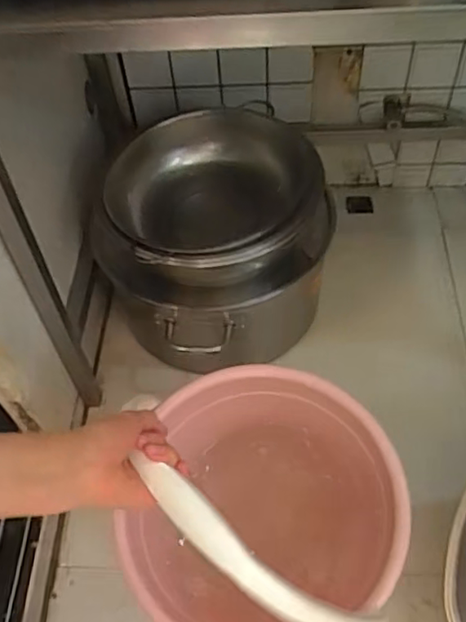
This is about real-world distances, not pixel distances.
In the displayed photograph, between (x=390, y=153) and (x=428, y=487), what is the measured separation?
75.9 centimetres

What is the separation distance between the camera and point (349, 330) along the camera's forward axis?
133.6 centimetres

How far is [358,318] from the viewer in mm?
1352

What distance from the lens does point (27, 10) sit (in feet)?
2.105

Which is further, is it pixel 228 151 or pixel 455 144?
pixel 455 144

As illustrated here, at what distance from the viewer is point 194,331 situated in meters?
1.061

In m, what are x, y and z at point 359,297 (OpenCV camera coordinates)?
(0.288, -0.027, 1.385)

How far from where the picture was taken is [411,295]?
1.359 meters

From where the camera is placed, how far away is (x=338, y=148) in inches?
56.02

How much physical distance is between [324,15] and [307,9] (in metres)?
0.019

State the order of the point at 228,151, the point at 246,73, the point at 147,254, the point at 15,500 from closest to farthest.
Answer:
the point at 15,500, the point at 147,254, the point at 228,151, the point at 246,73

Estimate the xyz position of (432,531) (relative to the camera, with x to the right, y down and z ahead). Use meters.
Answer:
(0.343, 0.381, 1.014)

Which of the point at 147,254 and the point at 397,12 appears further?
the point at 147,254

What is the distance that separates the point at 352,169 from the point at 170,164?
567 millimetres

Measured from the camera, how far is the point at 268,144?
1.108 m

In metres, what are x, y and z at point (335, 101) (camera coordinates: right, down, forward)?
(0.226, -0.453, 1.369)

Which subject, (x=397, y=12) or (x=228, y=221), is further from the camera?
(x=228, y=221)

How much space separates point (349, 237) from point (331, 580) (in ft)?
2.958

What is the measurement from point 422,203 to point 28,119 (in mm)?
903

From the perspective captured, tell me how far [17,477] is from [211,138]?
2.715 feet

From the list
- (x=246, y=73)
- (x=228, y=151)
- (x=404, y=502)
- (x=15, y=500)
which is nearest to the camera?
(x=15, y=500)

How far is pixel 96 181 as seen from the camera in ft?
4.322

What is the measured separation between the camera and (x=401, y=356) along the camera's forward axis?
50.35 inches
